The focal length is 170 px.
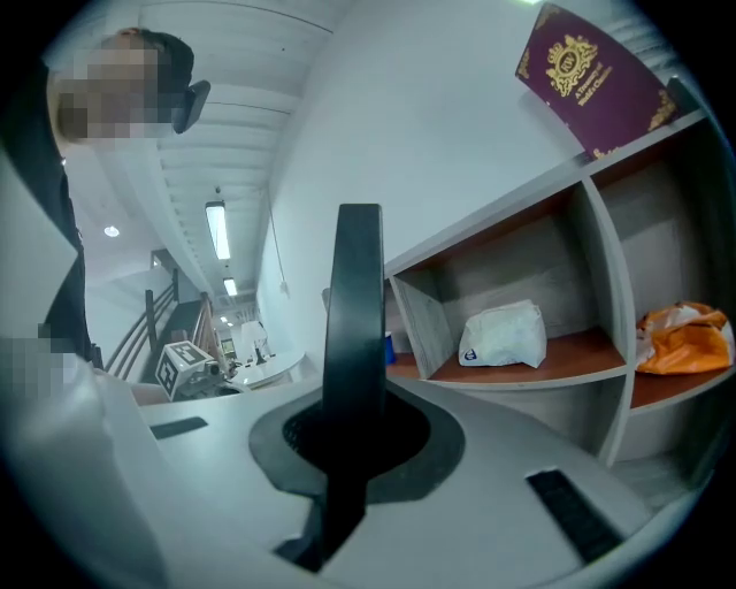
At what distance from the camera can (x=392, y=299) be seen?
507mm

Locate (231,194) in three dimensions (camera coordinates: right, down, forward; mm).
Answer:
(-1582, -1116, 1599)

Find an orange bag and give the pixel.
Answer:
[684,337]

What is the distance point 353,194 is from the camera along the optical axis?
1.866 ft

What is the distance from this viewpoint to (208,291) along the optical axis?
338.1cm

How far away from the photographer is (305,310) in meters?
1.16

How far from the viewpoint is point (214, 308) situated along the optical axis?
3539 millimetres

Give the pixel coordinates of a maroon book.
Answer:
[592,81]

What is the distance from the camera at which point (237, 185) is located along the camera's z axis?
1.52 meters

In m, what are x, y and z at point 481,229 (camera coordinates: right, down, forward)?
(0.147, -0.075, 0.188)

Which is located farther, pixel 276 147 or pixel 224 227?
pixel 224 227

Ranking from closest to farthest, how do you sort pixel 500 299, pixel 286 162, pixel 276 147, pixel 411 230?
1. pixel 500 299
2. pixel 411 230
3. pixel 286 162
4. pixel 276 147

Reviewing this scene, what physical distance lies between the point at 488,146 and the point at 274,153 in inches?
77.15

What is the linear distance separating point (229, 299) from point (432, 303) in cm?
533.0

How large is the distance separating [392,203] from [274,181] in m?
1.63

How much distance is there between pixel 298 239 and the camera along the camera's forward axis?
106.6cm

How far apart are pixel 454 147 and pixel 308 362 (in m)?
1.53

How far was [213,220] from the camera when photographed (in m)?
1.39

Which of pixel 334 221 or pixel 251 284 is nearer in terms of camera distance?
pixel 334 221
